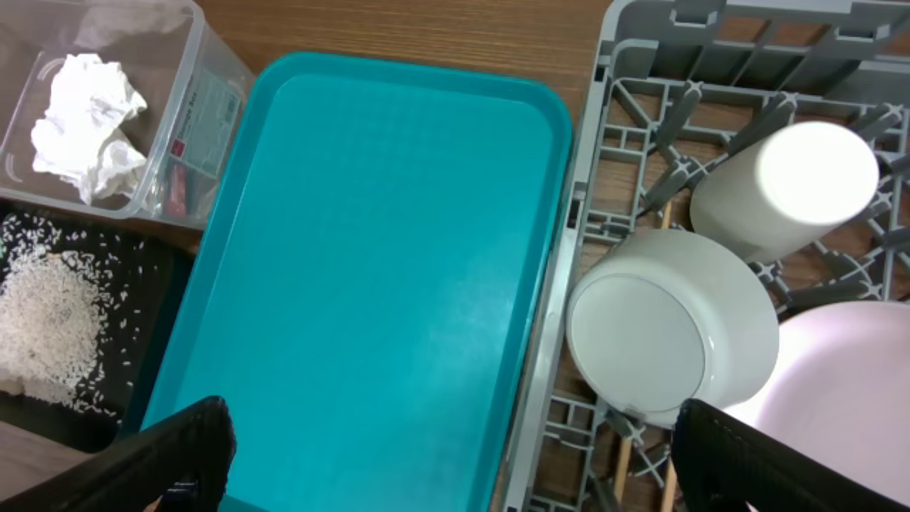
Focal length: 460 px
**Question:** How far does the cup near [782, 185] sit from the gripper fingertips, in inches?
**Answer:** 9.4in

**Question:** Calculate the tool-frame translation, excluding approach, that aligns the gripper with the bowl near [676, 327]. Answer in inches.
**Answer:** Right 4.6in / down 2.5in

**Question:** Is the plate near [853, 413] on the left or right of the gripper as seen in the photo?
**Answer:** Right

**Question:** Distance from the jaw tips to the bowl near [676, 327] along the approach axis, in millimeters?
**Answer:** 131mm

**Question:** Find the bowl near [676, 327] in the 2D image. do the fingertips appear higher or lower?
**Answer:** Lower

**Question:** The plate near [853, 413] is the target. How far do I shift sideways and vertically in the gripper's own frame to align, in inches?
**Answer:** Right 9.0in / down 4.7in

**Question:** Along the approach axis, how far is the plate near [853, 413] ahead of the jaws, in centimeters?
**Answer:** 13.0cm

